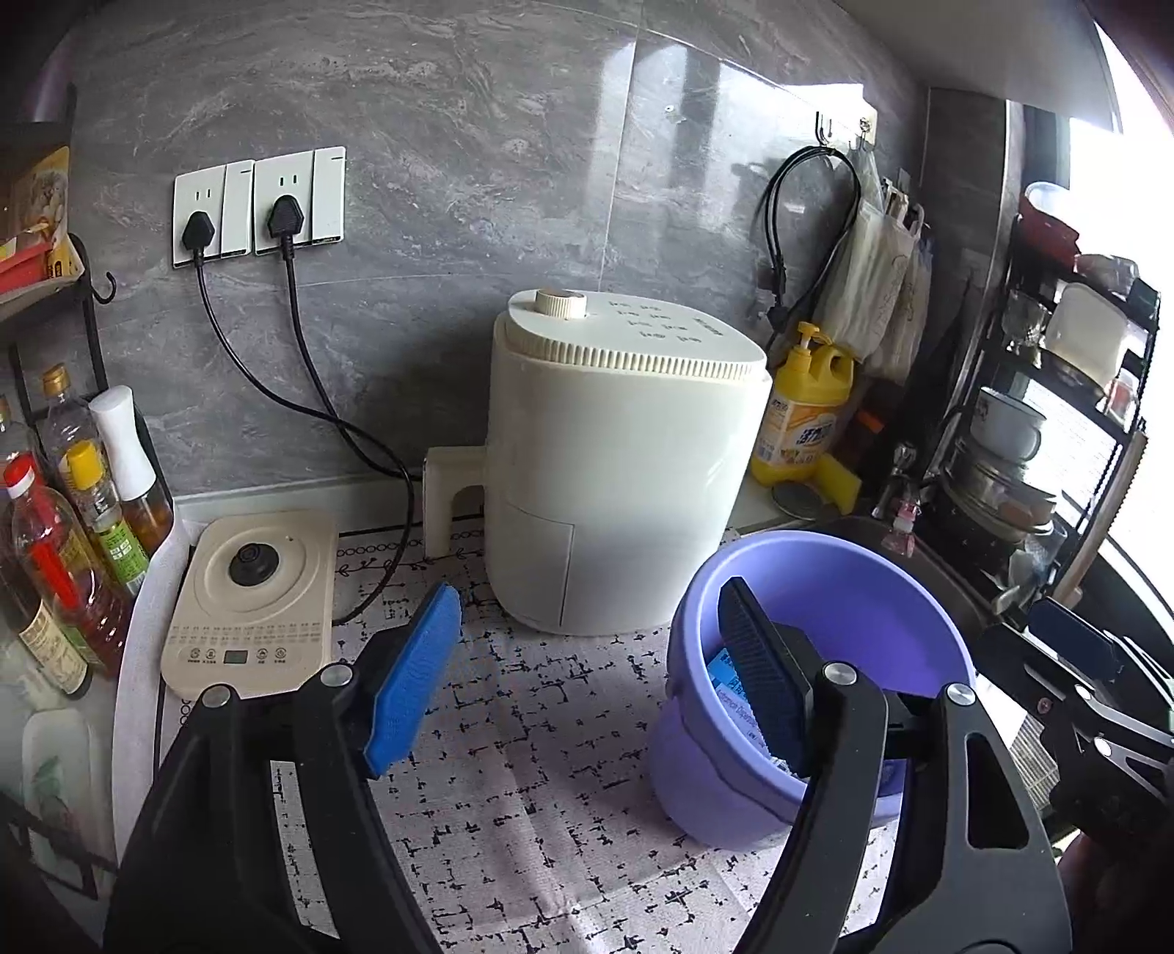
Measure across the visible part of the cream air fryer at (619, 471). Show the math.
True size ≈ 20.1 cm
Opposite edges: (488, 419), (730, 515)
Size in pixels = √((730 − 488)² + (515 − 419)²) = 260 px
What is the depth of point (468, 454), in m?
0.374
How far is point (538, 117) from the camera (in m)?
0.326
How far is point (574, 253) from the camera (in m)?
0.422
